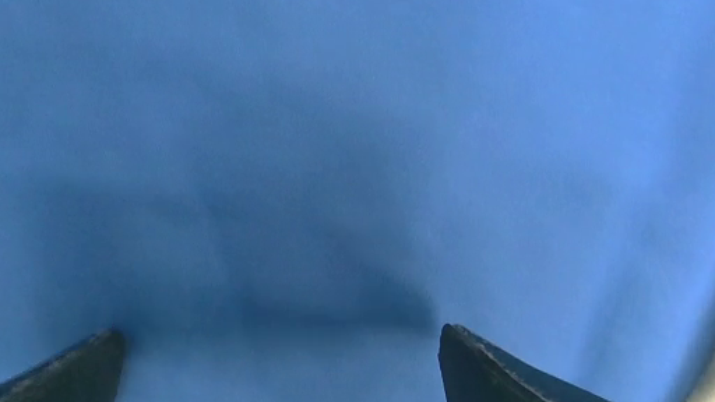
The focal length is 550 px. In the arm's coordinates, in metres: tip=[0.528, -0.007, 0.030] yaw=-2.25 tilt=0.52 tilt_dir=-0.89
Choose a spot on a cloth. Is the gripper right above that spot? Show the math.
Cloth: pixel (275, 141)
Going straight down, the gripper lands at: (278, 322)
Error right in the image ≈ 0.000 m
Error up in the image ≈ 0.051 m
Image right, in the arm's axes = (cos(yaw), sin(yaw)) = (cos(-2.25), sin(-2.25)) = (-0.628, -0.778)
Image up, in the arm's axes = (-sin(yaw), cos(yaw)) = (0.778, -0.628)
Move = error right * image right + error up * image up = 0.000 * (-0.628, -0.778) + 0.051 * (0.778, -0.628) = (0.040, -0.032) m
Goal = tip + move = (0.528, -0.007) + (0.040, -0.032) = (0.568, -0.039) m
Distance to move = sqrt(0.040^2 + (-0.032)^2) = 0.051 m
Lined up (within 0.02 m)? 0.051 >= 0.02, so no
